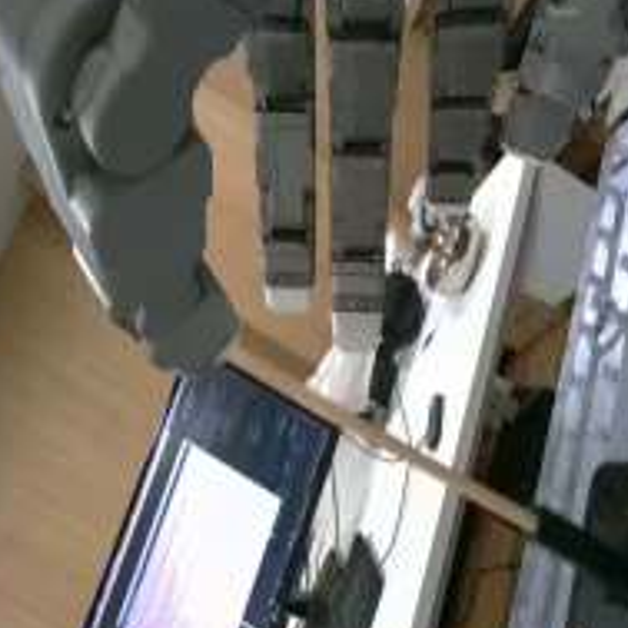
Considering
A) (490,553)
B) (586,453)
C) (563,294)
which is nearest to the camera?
(586,453)

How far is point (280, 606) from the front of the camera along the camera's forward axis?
2.731ft

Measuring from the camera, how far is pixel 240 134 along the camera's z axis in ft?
8.623

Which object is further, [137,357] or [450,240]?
[137,357]

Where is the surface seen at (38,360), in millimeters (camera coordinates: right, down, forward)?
(-1495, 190, 2539)

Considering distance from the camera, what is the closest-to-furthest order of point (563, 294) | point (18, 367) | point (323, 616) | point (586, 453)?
point (586, 453), point (563, 294), point (323, 616), point (18, 367)

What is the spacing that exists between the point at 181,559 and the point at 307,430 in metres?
0.294

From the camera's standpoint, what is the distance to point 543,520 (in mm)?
168

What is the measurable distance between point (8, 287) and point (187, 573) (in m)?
2.299

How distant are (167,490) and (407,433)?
0.465 metres

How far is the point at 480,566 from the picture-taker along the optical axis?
60.25 inches

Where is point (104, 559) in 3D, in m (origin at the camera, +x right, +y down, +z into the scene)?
(-1.087, 0.965, 2.435)

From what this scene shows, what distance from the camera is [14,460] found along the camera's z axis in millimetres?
2462

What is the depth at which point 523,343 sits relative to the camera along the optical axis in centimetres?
194.7

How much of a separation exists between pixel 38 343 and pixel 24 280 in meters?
0.282

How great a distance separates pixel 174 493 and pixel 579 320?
0.788m

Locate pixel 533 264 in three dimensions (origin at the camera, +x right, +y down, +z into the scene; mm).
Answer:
(314, -54, 635)

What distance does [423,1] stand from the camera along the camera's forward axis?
2919mm

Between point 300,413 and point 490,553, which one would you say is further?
point 490,553

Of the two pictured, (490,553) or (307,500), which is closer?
(307,500)

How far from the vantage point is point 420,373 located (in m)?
0.785

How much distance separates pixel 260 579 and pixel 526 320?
1.459m

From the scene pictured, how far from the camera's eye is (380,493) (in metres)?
0.770
